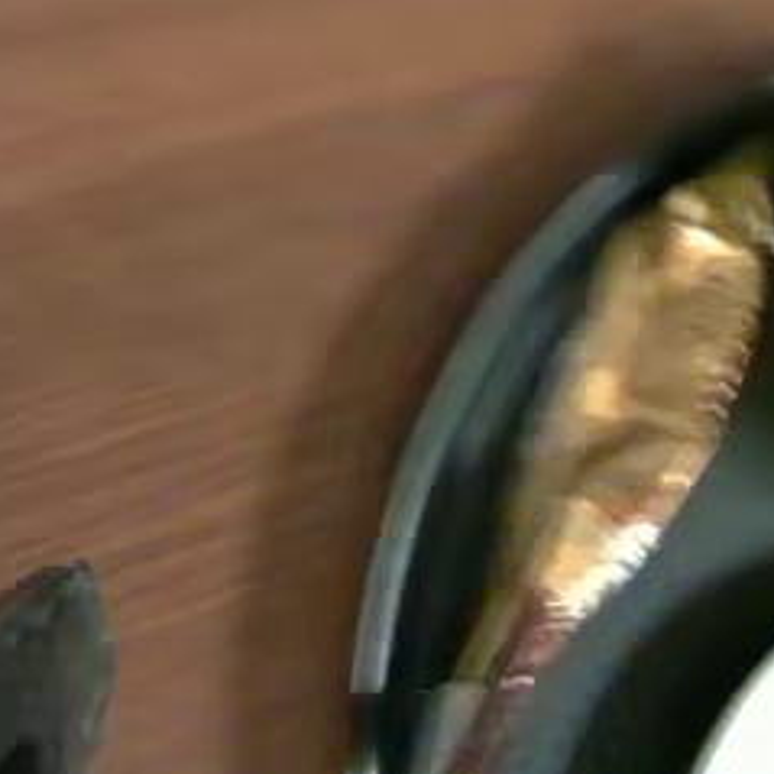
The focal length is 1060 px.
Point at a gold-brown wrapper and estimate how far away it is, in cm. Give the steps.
Position in the image: (623, 445)
Edges: (528, 454), (674, 510)
Span in pixels = √((674 − 528)² + (510 − 454)²) = 156 px
True span ≈ 3.6 cm
Distance = focal length × true span / span in pixels = 1060 × 3.6 / 156 = 24.5 cm
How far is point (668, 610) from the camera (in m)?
0.26
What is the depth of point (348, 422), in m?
0.26
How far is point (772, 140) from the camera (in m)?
0.30
